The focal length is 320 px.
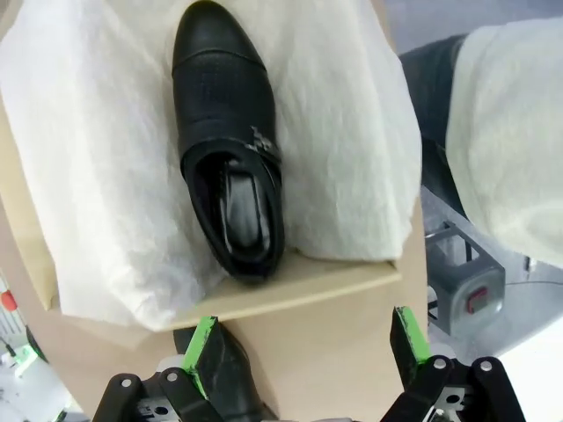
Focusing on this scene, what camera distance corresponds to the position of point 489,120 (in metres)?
0.332

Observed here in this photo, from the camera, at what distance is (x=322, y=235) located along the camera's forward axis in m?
0.293

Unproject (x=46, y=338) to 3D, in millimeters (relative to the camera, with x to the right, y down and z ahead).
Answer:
(-373, 191, 384)

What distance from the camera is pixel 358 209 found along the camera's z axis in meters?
0.244

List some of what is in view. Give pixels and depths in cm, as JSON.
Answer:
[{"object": "box wall", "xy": [308, 281], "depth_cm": 26.7}, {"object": "boxed shoe", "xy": [230, 149], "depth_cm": 23.4}]

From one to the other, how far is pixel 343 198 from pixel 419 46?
1.310m

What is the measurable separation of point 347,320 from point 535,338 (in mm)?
389

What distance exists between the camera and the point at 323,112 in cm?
24.7

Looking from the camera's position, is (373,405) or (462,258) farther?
(462,258)

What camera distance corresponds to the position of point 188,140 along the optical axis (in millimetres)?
232

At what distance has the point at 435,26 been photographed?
1.153m

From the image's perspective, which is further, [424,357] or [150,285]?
[150,285]

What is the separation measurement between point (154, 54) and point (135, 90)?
0.274 feet

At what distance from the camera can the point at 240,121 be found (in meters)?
0.245

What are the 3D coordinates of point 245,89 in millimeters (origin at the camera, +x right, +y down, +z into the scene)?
(-30, -113, 261)

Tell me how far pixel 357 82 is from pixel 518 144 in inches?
9.57

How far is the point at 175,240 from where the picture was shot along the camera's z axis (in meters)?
0.263

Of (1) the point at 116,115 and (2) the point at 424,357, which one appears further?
(1) the point at 116,115
